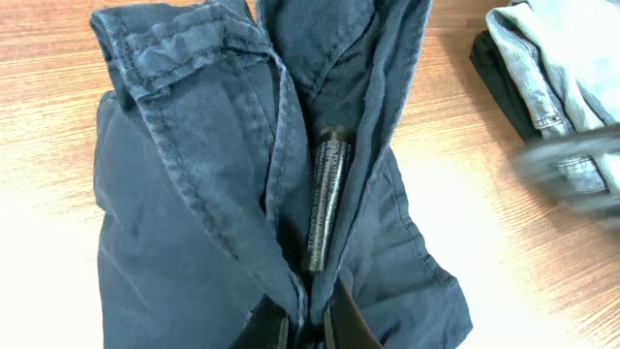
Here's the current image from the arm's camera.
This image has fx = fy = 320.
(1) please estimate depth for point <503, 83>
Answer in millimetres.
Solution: About 392 mm from the camera.
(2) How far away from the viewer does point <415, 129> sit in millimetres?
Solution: About 353 mm.
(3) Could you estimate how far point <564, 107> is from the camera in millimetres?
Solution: Around 350 mm.
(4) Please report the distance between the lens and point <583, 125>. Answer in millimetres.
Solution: I'd say 339 mm.
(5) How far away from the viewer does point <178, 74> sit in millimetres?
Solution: I'd estimate 106 mm.
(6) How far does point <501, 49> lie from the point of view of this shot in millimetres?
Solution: That's 364 mm.
